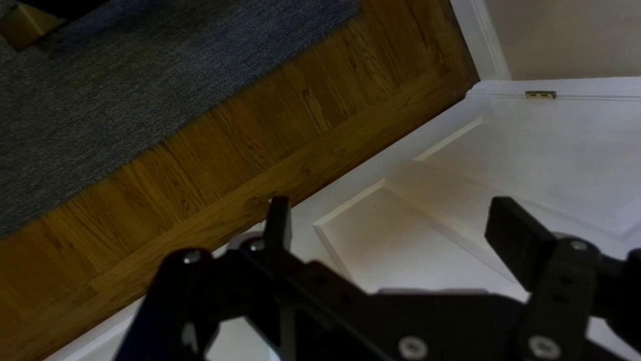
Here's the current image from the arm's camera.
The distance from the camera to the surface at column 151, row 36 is 1.050 meters.
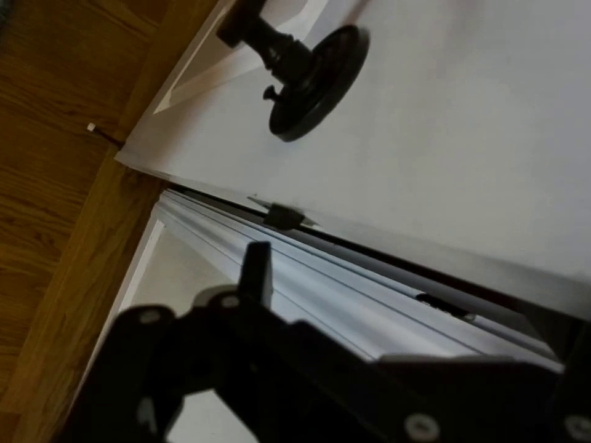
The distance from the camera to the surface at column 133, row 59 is 1.043 meters.
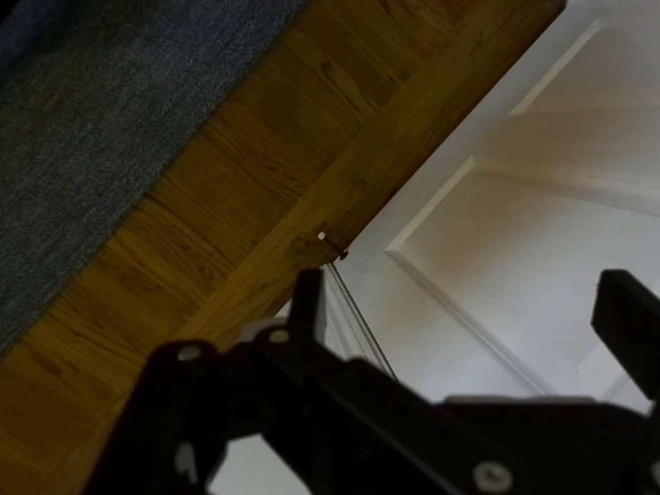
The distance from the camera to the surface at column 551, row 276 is 0.535 meters.
